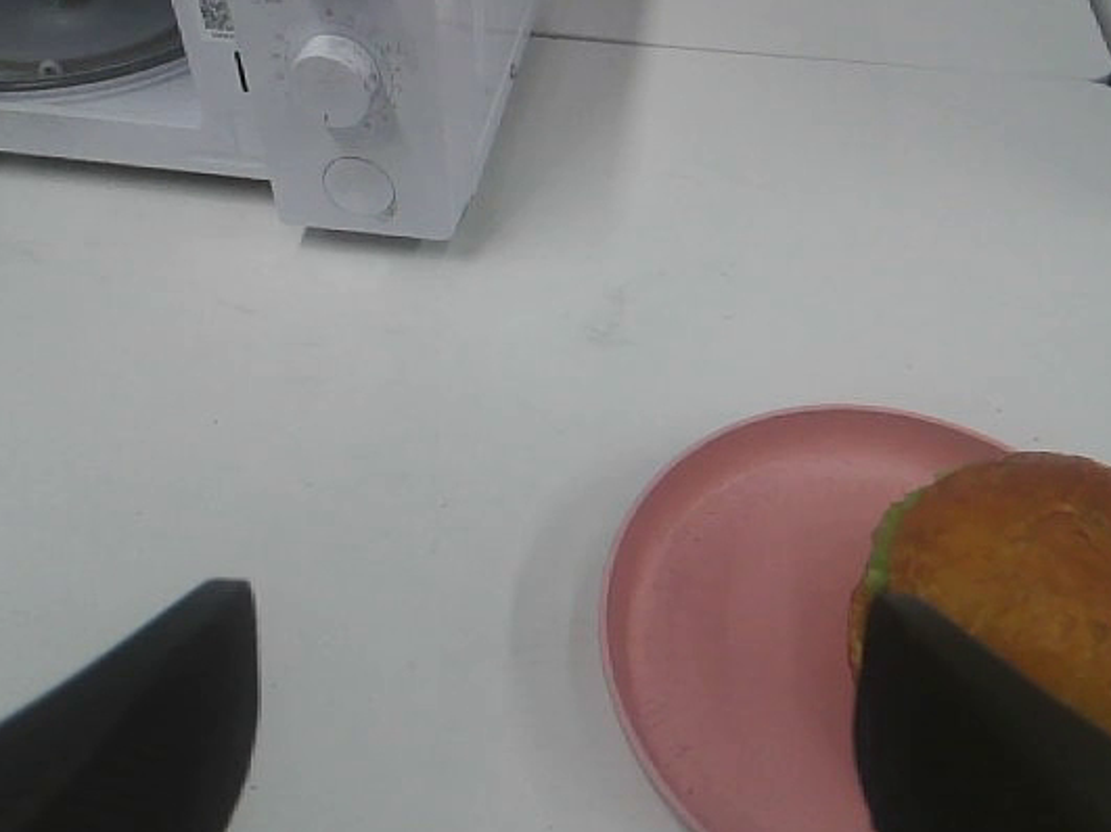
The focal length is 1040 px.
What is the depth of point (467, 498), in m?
0.438
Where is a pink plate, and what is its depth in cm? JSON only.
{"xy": [739, 557], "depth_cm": 40.6}
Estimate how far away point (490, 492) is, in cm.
44.0
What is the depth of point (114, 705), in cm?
8.6
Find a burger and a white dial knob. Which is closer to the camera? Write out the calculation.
Burger: at (1055, 557), depth ≈ 30.4 cm
White dial knob: at (333, 72), depth ≈ 45.1 cm
Comparison: 30.4 < 45.1
Answer: burger
